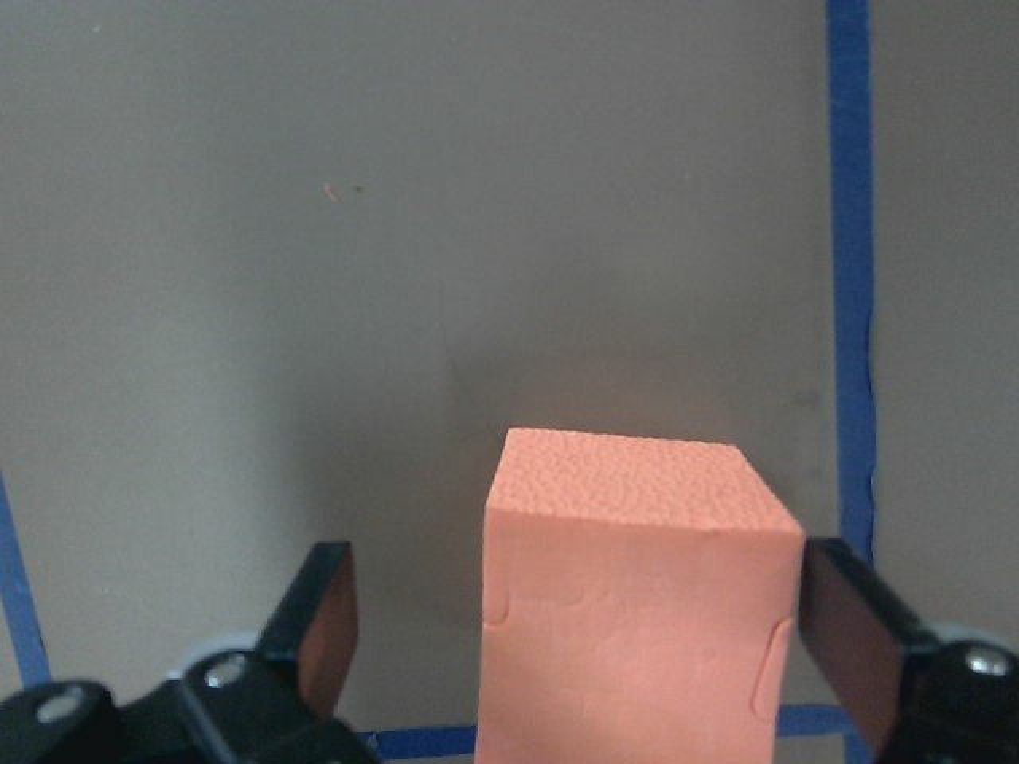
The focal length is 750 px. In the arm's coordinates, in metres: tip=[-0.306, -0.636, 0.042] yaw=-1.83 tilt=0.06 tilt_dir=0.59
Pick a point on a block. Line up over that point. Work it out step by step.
Block: pixel (637, 621)
Going straight down, the gripper lands at: (576, 560)
Offset right in the picture ≈ 0.011 m
Offset up in the picture ≈ -0.004 m
Picture right, in the arm's axes = (cos(yaw), sin(yaw)) = (cos(-1.83), sin(-1.83)) = (-0.256, -0.967)
Picture up, in the arm's axes = (-sin(yaw), cos(yaw)) = (0.967, -0.256)
Move = offset right × picture right + offset up × picture up = 0.011 × (-0.256, -0.967) + (-0.004) × (0.967, -0.256) = (-0.007, -0.010) m
Goal = tip + move = (-0.306, -0.636) + (-0.007, -0.010) = (-0.313, -0.646) m
Length of the move = √((-0.007)² + (-0.010)²) = 0.012 m
Lined up before moving (within 0.02 m)? 0.012 < 0.02, so yes
